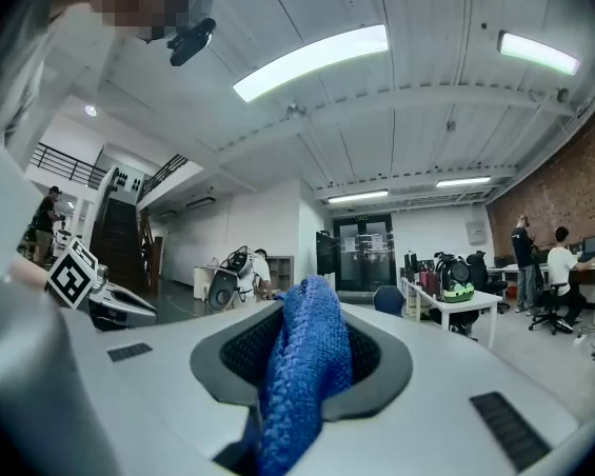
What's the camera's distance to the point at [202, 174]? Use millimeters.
About 2539mm
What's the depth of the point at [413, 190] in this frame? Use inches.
About 128.0in
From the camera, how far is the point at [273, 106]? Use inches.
About 60.1in
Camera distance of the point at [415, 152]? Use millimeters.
About 2060mm
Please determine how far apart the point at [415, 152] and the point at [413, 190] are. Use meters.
About 1.495m
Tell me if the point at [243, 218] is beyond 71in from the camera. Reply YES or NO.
YES
